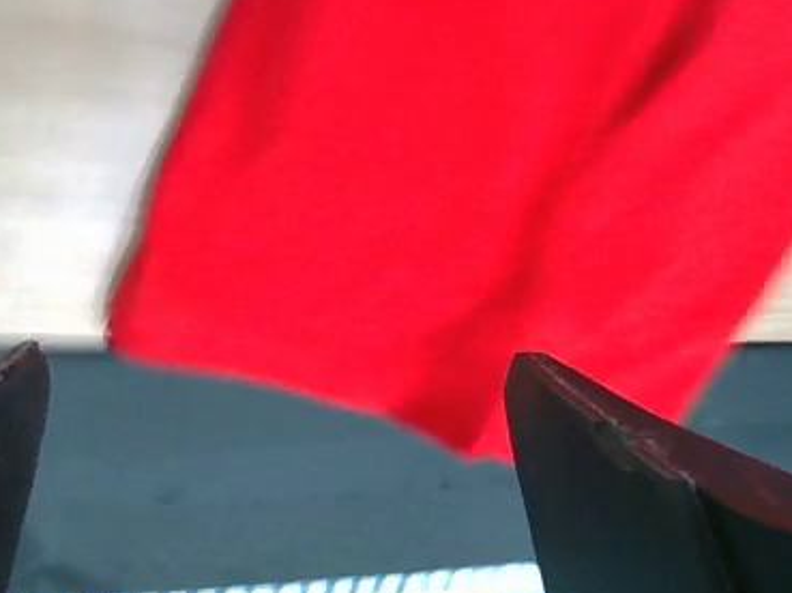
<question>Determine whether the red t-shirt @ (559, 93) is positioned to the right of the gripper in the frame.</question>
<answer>yes</answer>
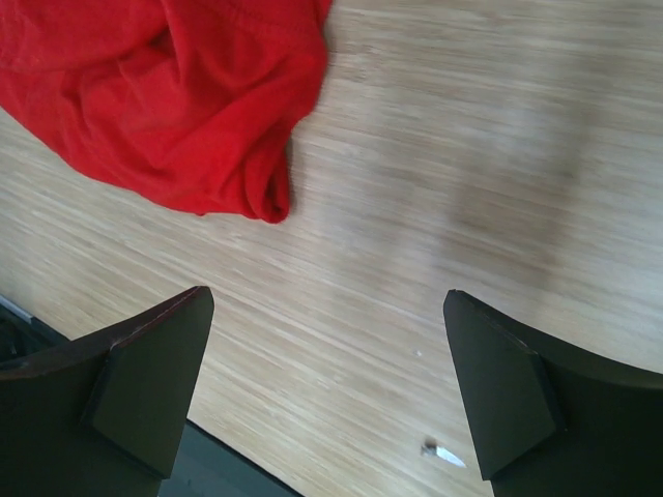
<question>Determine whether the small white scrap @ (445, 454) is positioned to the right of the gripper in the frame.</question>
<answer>yes</answer>
